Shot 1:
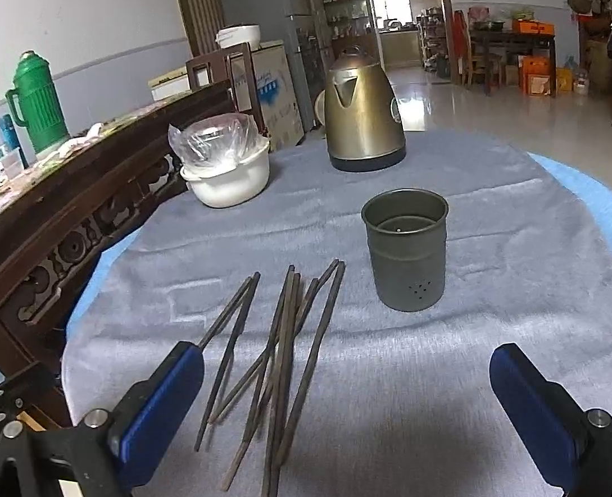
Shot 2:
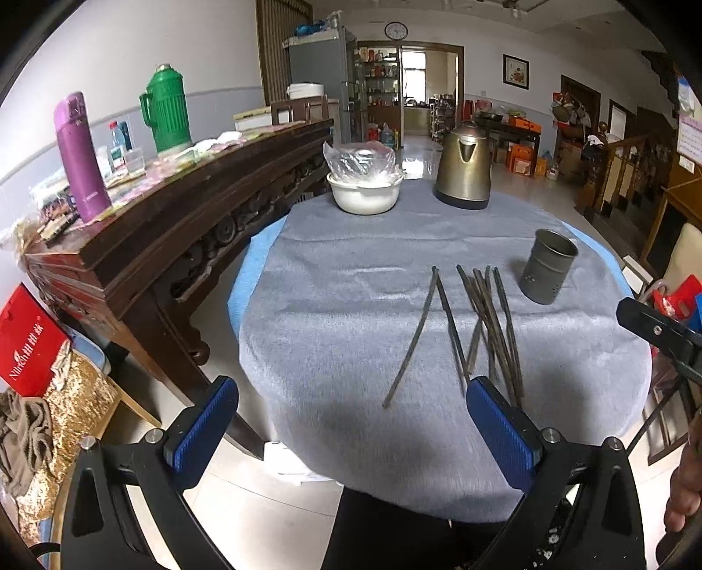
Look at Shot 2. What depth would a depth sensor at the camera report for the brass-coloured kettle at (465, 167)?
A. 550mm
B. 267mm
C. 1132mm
A
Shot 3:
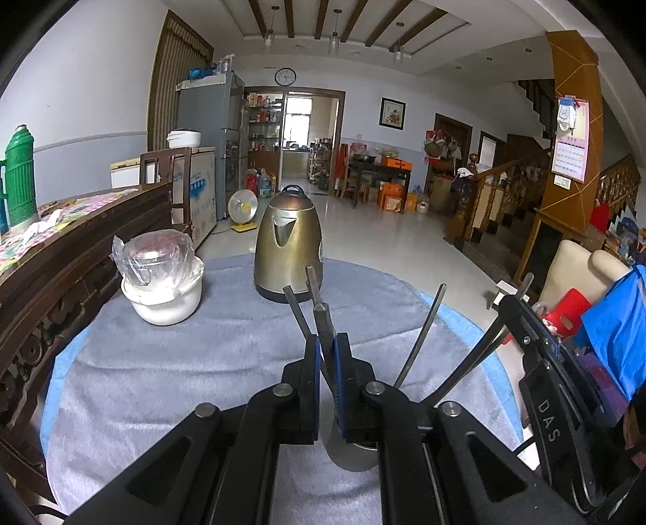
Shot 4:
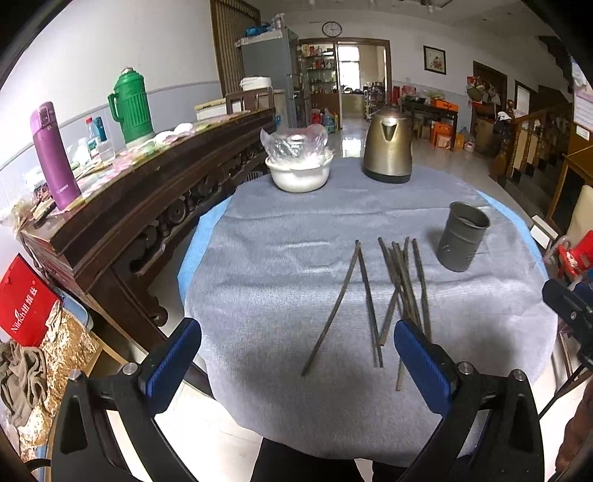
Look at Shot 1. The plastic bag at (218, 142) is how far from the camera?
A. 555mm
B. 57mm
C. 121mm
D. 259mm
A
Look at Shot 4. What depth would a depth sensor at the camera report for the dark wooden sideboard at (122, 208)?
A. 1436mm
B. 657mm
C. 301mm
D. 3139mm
C
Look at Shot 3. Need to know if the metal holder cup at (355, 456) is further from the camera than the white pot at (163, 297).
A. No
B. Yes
A
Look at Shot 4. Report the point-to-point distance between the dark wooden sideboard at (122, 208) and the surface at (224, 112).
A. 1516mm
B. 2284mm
A
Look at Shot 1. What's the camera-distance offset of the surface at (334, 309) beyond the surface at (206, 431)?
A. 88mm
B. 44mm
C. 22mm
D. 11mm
A
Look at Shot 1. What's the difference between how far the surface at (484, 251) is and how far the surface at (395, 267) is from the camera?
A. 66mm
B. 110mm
A
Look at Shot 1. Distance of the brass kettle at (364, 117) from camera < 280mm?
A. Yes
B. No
B
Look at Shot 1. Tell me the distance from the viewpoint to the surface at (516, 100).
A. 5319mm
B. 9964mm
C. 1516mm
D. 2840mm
D
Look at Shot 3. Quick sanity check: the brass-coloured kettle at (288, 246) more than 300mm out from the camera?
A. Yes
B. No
A
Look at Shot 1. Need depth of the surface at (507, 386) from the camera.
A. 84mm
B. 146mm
A
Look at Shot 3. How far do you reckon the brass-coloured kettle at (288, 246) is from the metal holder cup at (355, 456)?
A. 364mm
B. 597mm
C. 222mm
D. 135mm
A
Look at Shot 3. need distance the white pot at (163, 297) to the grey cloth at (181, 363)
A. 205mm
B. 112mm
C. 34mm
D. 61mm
B
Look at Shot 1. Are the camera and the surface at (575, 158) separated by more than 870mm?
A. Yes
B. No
A
